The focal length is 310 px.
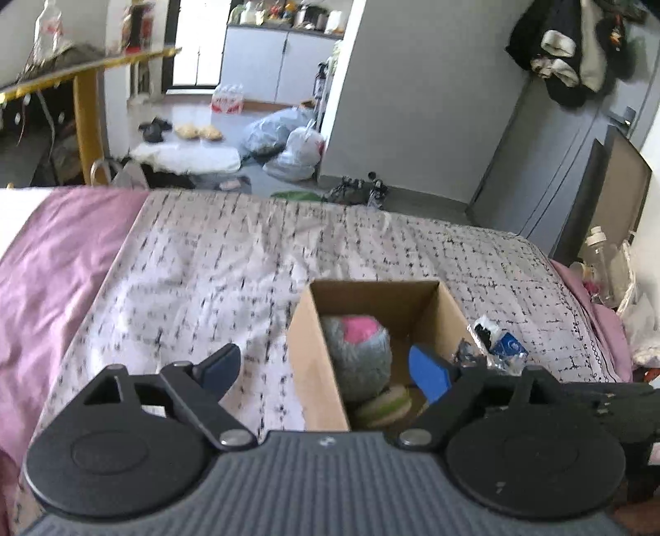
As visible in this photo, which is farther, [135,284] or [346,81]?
[346,81]

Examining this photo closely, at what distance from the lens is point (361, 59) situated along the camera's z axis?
1.09 m

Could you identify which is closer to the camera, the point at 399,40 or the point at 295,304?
the point at 295,304

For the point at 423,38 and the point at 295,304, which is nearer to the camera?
the point at 295,304

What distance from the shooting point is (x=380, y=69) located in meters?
1.13

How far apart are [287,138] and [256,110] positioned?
105.8cm

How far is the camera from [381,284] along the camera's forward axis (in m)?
0.31

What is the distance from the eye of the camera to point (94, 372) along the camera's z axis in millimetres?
251

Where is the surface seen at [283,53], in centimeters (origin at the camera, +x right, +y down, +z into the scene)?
(-33.1, -173.5, 193.1)

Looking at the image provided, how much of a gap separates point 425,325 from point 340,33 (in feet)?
8.34

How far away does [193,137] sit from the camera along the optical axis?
168.9 cm

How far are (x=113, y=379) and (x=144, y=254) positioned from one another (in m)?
0.38

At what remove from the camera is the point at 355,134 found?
4.468 ft

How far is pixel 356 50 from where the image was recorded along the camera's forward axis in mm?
1059

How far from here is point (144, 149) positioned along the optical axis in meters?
1.46

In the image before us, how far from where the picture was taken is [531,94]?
3.606 feet

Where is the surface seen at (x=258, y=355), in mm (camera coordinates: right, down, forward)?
(-73, 88, 322)

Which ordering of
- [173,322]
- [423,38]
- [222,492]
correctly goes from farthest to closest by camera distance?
[423,38], [173,322], [222,492]

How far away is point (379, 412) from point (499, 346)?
0.23 meters

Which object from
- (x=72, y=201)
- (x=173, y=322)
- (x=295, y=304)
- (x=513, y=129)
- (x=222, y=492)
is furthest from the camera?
(x=513, y=129)

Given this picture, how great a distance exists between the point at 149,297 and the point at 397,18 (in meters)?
1.38

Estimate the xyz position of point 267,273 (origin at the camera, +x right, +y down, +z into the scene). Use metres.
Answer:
(-0.080, -0.002, 0.412)

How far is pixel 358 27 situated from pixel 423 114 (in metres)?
0.53
